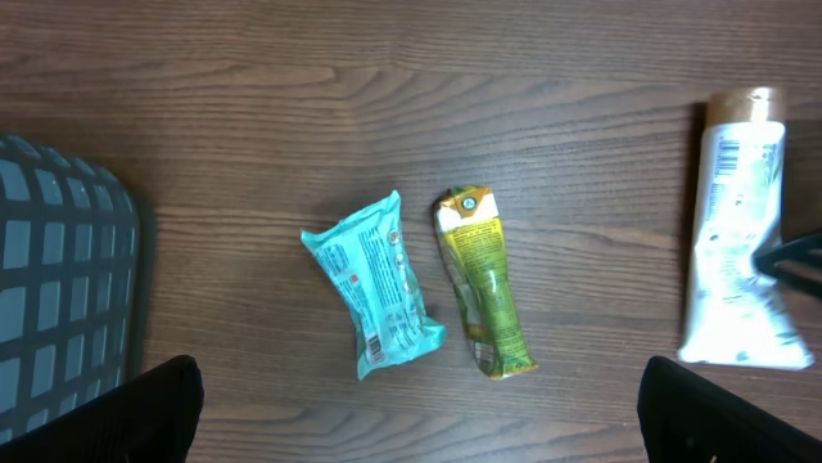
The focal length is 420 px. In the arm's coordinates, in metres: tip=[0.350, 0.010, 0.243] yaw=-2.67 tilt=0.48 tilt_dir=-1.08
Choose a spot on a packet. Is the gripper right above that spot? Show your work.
Packet: at (357, 251)
Spot straight below the gripper: (413, 284)
Offset right in the picture: about -0.042 m
Offset up in the picture: about 0.025 m
Picture right, in the arm's axes = (cos(yaw), sin(yaw)) = (cos(-2.67), sin(-2.67)) = (-0.891, -0.454)
Picture up, in the arm's axes = (-sin(yaw), cos(yaw)) = (0.454, -0.891)
Move = offset right * picture right + offset up * picture up = -0.042 * (-0.891, -0.454) + 0.025 * (0.454, -0.891) = (0.049, -0.003) m
New position = tip + move = (0.350, 0.010) + (0.049, -0.003) = (0.399, 0.007) m
Length of the move = sqrt(0.049^2 + (-0.003)^2) = 0.049 m
Lined up (within 0.02 m)? 0.049 >= 0.02, so no
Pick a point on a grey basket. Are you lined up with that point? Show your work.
Grey basket: at (69, 214)
Spot straight below the gripper: (413, 284)
Offset right in the picture: about -0.197 m
Offset up in the picture: about 0.045 m
Picture right, in the arm's axes = (cos(yaw), sin(yaw)) = (cos(-2.67), sin(-2.67)) = (-0.891, -0.454)
Picture up, in the arm's axes = (-sin(yaw), cos(yaw)) = (0.454, -0.891)
Move = offset right * picture right + offset up * picture up = -0.197 * (-0.891, -0.454) + 0.045 * (0.454, -0.891) = (0.196, 0.049) m
New position = tip + move = (0.350, 0.010) + (0.196, 0.049) = (0.546, 0.059) m
Length of the move = sqrt(0.196^2 + 0.049^2) = 0.202 m
Lined up (within 0.02 m)? 0.202 >= 0.02, so no
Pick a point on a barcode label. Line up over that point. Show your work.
Barcode label: at (728, 145)
Spot straight below the gripper: (413, 284)
Offset right in the picture: about 0.237 m
Offset up in the picture: about 0.107 m
Picture right, in the arm's axes = (cos(yaw), sin(yaw)) = (cos(-2.67), sin(-2.67)) = (-0.891, -0.454)
Picture up, in the arm's axes = (-sin(yaw), cos(yaw)) = (0.454, -0.891)
Move = offset right * picture right + offset up * picture up = 0.237 * (-0.891, -0.454) + 0.107 * (0.454, -0.891) = (-0.163, -0.203) m
New position = tip + move = (0.350, 0.010) + (-0.163, -0.203) = (0.187, -0.193) m
Length of the move = sqrt((-0.163)^2 + (-0.203)^2) = 0.260 m
Lined up before the move (within 0.02 m)? 0.260 >= 0.02, so no
